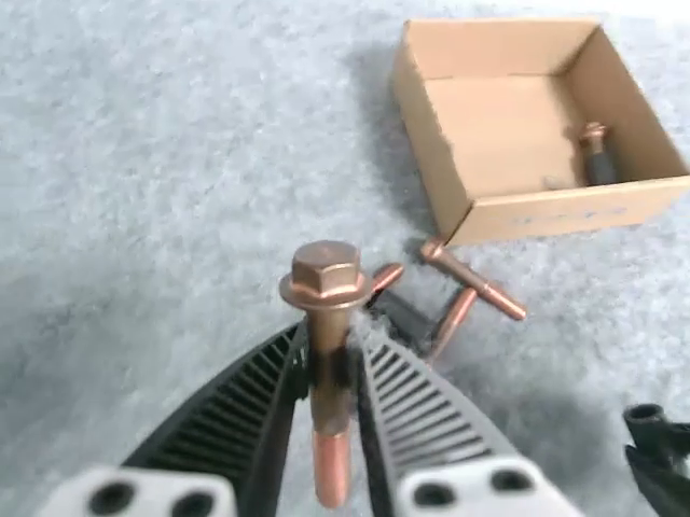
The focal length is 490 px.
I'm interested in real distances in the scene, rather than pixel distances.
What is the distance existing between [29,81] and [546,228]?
0.365 m

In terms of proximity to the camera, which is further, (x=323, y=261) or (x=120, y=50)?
(x=120, y=50)

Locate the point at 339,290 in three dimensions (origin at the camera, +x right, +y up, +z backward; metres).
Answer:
(-0.001, -0.007, -0.109)

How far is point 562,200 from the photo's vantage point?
28.1 cm

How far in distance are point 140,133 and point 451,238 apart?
216 mm

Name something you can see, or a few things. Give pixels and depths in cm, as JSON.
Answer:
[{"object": "bolt", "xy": [325, 278], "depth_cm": 10.6}]

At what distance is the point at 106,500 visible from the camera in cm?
7.2

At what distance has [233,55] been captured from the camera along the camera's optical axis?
372 millimetres

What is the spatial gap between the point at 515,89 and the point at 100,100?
310 mm

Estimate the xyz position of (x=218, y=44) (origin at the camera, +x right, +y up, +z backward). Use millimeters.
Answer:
(-98, 165, -376)

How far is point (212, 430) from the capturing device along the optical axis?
0.092m

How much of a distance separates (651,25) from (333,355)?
51.2cm

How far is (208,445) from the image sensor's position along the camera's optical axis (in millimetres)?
88

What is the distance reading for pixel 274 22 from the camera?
396 millimetres

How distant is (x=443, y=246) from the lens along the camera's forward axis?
1.000 ft

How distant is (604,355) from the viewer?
285 mm

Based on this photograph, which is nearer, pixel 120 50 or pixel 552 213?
pixel 552 213
